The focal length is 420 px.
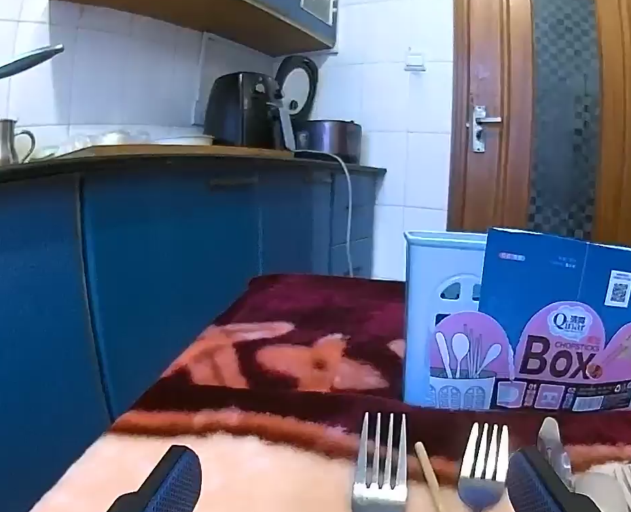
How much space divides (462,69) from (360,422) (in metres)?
1.505

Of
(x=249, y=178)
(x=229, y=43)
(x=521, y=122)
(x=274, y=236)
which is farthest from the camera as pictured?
(x=229, y=43)

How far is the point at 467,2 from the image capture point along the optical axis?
133.2cm

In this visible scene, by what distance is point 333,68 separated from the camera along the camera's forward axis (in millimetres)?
1646

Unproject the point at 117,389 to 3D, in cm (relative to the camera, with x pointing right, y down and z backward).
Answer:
(-34.6, 21.3, -64.0)

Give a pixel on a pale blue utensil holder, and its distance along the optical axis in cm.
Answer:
(438, 312), 24.7 cm

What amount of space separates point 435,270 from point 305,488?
0.475 feet

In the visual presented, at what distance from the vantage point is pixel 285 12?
127.4cm

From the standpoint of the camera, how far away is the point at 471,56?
53.81 inches

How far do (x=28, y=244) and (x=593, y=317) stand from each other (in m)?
0.635

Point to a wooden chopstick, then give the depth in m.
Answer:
[438,502], 0.161 m

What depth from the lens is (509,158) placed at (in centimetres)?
137.1

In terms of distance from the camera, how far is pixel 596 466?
0.169m

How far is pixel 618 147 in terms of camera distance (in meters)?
1.180

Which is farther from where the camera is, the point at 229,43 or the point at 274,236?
the point at 229,43

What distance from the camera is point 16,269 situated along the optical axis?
47.2cm

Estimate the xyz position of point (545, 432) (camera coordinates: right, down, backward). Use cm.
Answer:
(13.2, 9.7, -19.9)

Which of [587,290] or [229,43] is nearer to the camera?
[587,290]

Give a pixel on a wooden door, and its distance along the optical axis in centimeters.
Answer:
(564,95), 124.2 centimeters

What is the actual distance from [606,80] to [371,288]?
4.429 feet
